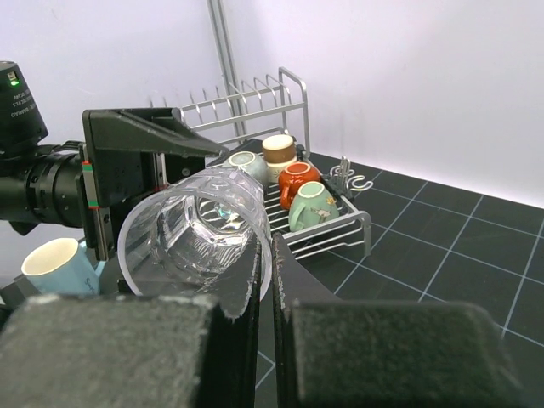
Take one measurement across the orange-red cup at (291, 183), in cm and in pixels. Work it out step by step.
Real size: about 8.1 cm
Edges: (280, 194), (311, 166)
Size in the image = sqrt((311 - 280)^2 + (194 - 166)^2) = 42 px
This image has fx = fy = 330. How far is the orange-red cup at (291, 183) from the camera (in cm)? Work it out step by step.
Depth = focal length * real size / size in the image = 330 * 8.1 / 42 = 63.6 cm
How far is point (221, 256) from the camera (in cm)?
17.0
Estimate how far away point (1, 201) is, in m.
0.244
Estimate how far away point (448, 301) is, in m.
0.475
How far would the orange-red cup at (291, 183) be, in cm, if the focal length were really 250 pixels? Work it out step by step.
Depth = focal length * real size / size in the image = 250 * 8.1 / 42 = 48.2 cm
